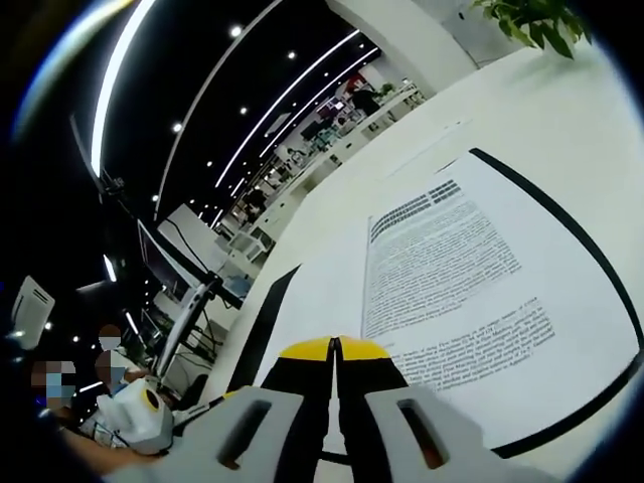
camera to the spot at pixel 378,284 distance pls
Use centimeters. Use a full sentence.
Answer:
The estimated depth of the spot at pixel 378,284 from the camera is 19.8 cm.
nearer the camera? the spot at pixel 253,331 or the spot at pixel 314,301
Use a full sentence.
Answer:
Between the spot at pixel 253,331 and the spot at pixel 314,301, the one closer to the camera is the spot at pixel 314,301.
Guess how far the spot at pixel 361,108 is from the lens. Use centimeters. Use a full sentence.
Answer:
The estimated depth of the spot at pixel 361,108 from the camera is 364.6 cm.
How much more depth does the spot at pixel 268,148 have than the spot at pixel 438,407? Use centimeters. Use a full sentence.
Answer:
The range offset of the spot at pixel 268,148 beyond the spot at pixel 438,407 is 550.1 cm.
